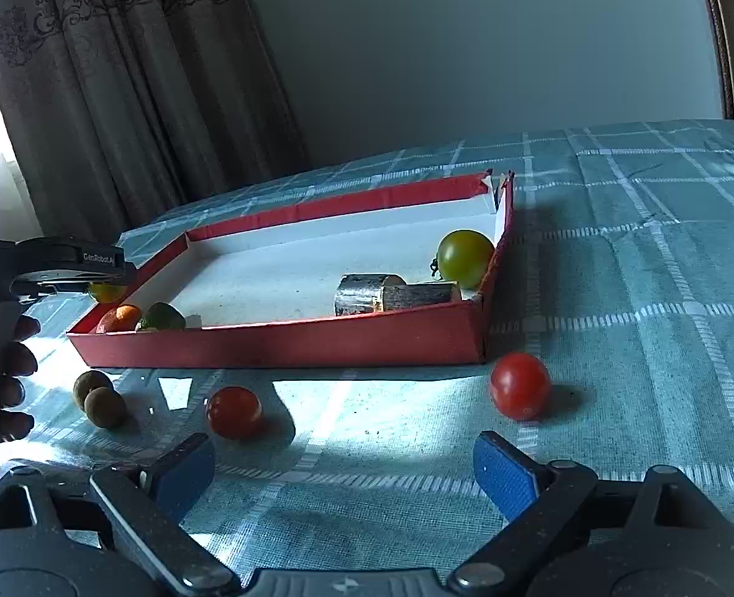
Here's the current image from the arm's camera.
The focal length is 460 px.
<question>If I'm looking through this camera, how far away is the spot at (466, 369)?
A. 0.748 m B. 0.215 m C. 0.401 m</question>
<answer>B. 0.215 m</answer>
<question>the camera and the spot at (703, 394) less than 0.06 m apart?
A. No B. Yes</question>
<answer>A. No</answer>
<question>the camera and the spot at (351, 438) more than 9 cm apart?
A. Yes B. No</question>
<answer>A. Yes</answer>
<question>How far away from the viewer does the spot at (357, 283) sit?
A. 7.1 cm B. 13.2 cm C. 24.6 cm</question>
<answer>C. 24.6 cm</answer>
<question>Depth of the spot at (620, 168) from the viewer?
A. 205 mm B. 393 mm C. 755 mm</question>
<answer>B. 393 mm</answer>
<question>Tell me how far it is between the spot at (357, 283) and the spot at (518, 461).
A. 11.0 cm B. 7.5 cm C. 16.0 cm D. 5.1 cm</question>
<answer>C. 16.0 cm</answer>
